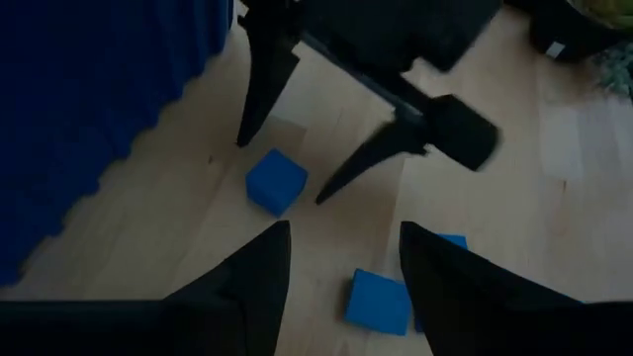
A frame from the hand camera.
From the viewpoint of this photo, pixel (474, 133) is 6 inches away.
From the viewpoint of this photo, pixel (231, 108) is 10 inches away.
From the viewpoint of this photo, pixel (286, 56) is 8 inches away.
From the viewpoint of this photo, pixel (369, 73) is 7 inches away.
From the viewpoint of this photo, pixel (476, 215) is 10 inches away.
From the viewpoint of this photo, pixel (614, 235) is 11 inches away.
